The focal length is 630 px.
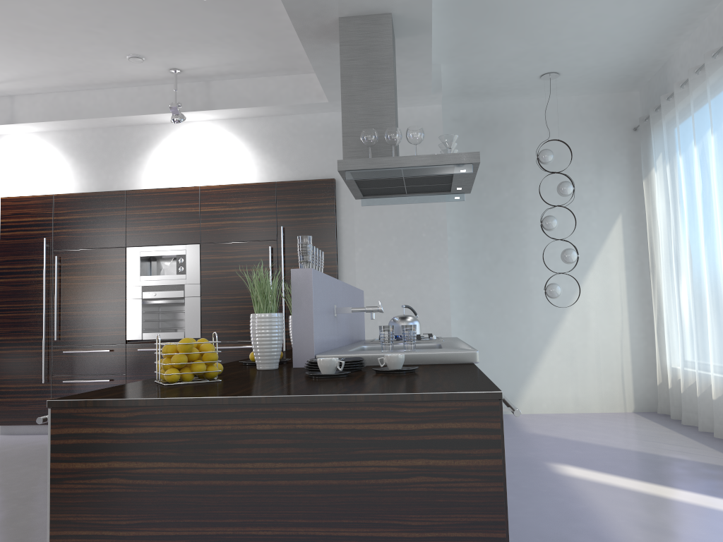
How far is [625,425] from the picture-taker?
592 centimetres

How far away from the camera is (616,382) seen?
22.0 feet

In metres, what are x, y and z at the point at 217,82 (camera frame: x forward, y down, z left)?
(6.25, -1.88, 1.43)

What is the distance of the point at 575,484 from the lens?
390 centimetres

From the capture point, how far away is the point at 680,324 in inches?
227

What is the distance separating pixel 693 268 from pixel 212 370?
4.74 meters

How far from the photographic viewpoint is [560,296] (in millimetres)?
6854

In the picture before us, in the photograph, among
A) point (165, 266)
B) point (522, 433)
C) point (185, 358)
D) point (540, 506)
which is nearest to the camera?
point (185, 358)

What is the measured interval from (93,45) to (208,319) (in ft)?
8.90

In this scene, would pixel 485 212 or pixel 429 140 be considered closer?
pixel 429 140

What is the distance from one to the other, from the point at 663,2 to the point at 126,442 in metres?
5.14

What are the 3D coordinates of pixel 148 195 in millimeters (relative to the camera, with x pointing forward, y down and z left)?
(6489, -779, 2206)

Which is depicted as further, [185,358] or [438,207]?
[438,207]

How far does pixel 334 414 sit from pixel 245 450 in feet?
0.87

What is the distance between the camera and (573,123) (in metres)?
6.99

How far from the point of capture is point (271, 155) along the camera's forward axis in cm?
644

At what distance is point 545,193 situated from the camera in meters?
6.96

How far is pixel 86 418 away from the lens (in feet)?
5.81

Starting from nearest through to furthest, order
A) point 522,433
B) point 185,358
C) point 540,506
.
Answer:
1. point 185,358
2. point 540,506
3. point 522,433

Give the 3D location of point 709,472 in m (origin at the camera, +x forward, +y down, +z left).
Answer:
(4.09, 1.32, -2.27)

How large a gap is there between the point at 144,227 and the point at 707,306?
17.5 ft

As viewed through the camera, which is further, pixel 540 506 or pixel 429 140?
pixel 429 140

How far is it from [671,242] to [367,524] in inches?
213
